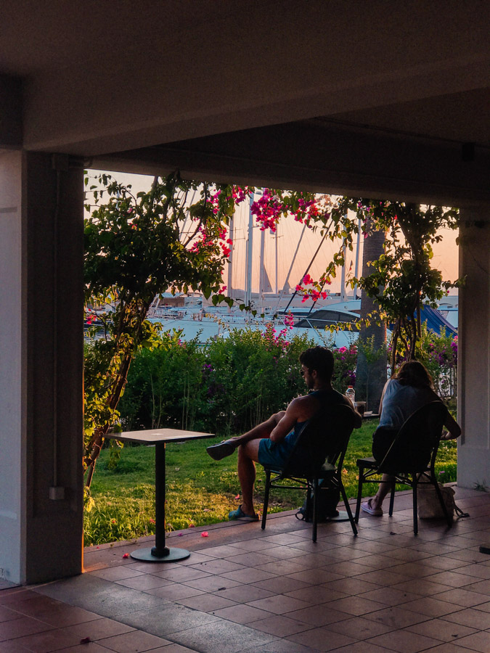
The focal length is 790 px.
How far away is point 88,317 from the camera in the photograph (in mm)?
5750

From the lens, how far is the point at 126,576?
4.50 m

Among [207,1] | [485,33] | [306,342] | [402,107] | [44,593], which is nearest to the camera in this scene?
[485,33]

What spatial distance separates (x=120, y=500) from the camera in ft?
23.0

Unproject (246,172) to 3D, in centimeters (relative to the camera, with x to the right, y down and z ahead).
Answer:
(1, -101, 515)

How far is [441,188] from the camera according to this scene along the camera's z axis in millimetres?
6324

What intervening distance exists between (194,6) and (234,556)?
10.5ft

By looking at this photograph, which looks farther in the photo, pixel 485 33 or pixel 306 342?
pixel 306 342

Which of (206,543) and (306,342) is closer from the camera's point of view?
(206,543)

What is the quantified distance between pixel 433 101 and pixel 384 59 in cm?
219

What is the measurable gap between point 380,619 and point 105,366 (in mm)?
2489

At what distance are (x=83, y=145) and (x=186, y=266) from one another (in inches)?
55.6

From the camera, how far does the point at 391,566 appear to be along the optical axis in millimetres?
4711

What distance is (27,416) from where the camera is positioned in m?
4.39

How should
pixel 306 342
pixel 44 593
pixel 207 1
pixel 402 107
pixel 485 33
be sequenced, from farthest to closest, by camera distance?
1. pixel 306 342
2. pixel 402 107
3. pixel 44 593
4. pixel 207 1
5. pixel 485 33

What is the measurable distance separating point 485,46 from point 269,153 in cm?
264

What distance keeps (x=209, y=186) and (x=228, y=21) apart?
206 centimetres

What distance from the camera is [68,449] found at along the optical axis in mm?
4570

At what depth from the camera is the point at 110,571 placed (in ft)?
15.1

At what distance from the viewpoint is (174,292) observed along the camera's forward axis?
553 cm

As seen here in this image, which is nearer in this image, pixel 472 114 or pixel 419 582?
pixel 419 582

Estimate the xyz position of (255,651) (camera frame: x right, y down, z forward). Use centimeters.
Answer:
(4, 141, 341)

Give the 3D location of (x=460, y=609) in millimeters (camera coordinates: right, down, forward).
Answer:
(1083, 1424, 3949)
